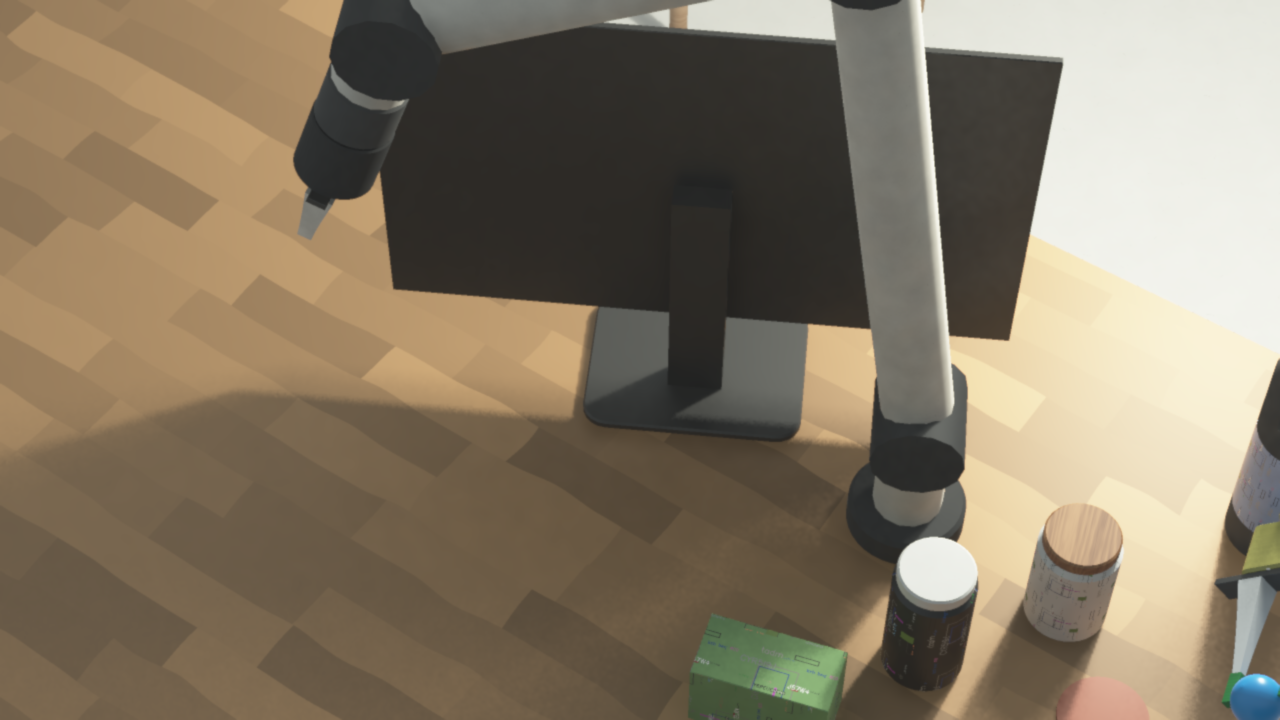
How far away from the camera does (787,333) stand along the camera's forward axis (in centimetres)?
249.7

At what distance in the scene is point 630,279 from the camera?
7.788 ft

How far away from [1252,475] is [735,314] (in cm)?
51.9

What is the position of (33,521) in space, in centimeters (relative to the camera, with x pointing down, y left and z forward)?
(15.7, 59.0, 235.8)

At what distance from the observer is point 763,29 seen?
3765 millimetres

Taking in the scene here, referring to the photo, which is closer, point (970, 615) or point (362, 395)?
point (970, 615)

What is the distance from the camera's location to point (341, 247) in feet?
8.469

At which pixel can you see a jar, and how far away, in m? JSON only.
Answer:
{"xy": [929, 614], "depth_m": 2.140}

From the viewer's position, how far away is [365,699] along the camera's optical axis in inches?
87.99

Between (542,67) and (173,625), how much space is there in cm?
63.3

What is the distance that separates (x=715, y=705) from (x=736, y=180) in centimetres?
48.2

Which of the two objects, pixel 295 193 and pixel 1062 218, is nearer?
pixel 295 193

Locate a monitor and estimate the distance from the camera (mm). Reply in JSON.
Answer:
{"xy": [699, 205], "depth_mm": 2243}

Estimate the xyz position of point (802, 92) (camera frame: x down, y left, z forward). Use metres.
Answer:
(-0.237, -0.144, 2.151)

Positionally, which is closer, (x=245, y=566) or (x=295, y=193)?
(x=245, y=566)

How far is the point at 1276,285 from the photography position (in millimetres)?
3442

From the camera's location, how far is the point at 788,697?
2.144m

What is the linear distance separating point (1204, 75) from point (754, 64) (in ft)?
5.771

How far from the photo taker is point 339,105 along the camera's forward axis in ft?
6.467
